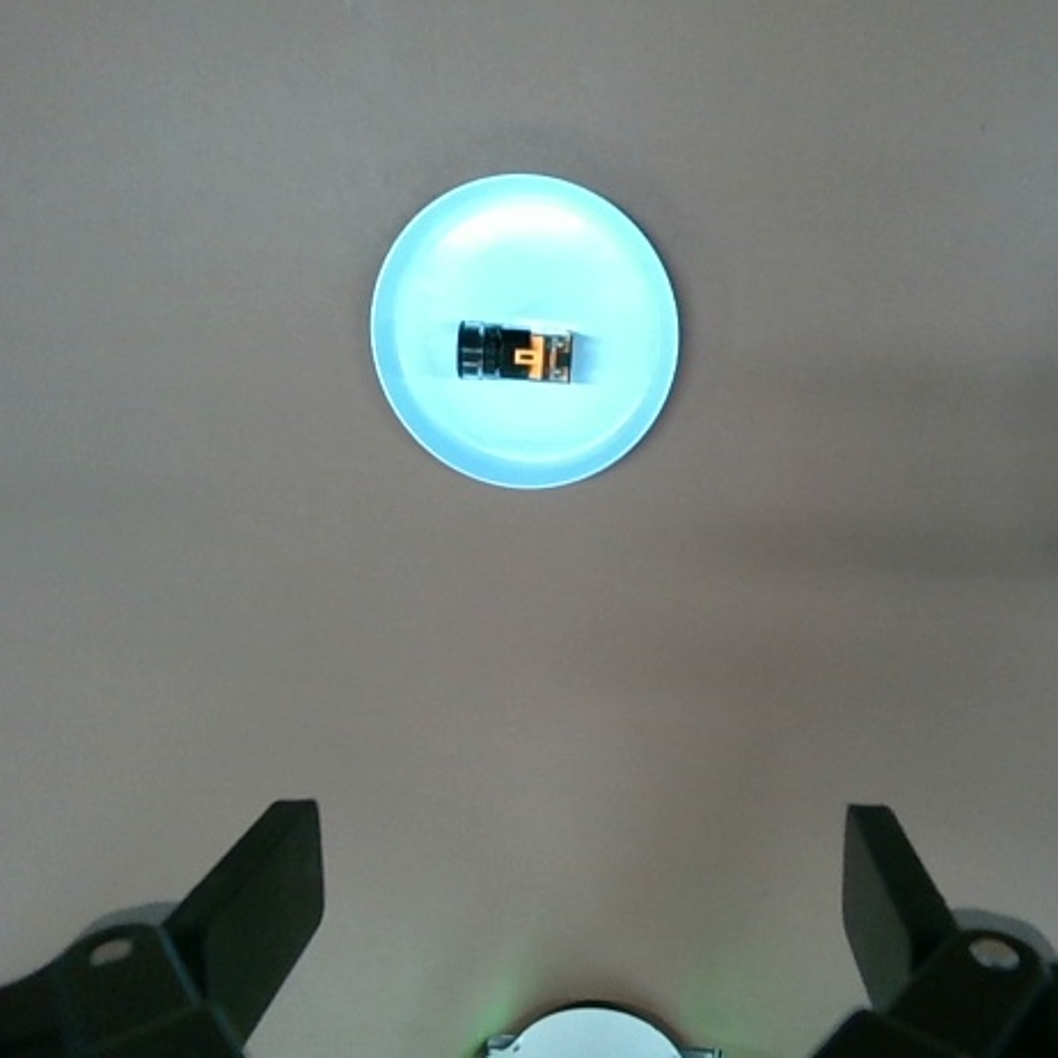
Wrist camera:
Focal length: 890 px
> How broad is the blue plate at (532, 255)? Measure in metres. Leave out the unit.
0.184
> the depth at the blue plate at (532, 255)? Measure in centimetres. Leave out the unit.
53.0
